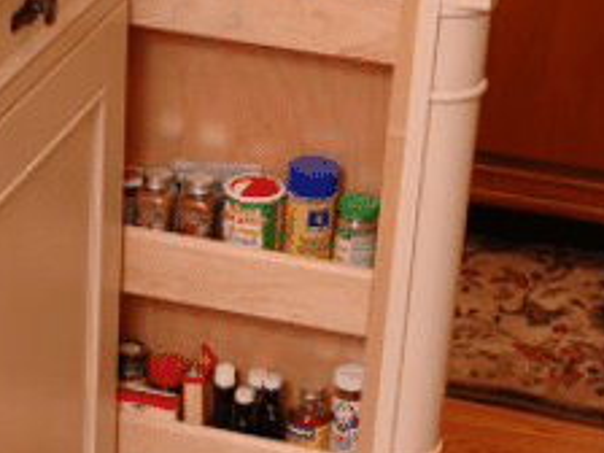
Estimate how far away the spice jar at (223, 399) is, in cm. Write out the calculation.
Endpoints: (225, 362), (221, 428)
Actual span ≈ 7.3 cm
Apparent span = √((225 − 221)² + (428 − 362)²) = 66 px
Focal length ≈ 2220 px
Depth = focal length × actual span ÷ apparent span = 2220 × 7.3 ÷ 66 = 245.5 cm
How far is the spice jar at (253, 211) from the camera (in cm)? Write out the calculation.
Endpoints: (256, 172), (256, 248)
Actual span ≈ 8.0 cm
Apparent span = 248 − 172 = 76 px
Depth = focal length × actual span ÷ apparent span = 2220 × 8.0 ÷ 76 = 233.7 cm
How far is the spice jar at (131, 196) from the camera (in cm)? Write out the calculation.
Endpoints: (133, 167), (128, 225)
Actual span ≈ 6.3 cm
Apparent span = √((133 − 128)² + (225 − 167)²) = 58 px
Depth = focal length × actual span ÷ apparent span = 2220 × 6.3 ÷ 58 = 241.1 cm
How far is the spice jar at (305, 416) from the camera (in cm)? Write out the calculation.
Endpoints: (309, 389), (309, 447)
Actual span ≈ 6.4 cm
Apparent span = 447 − 389 = 58 px
Depth = focal length × actual span ÷ apparent span = 2220 × 6.4 ÷ 58 = 245.0 cm
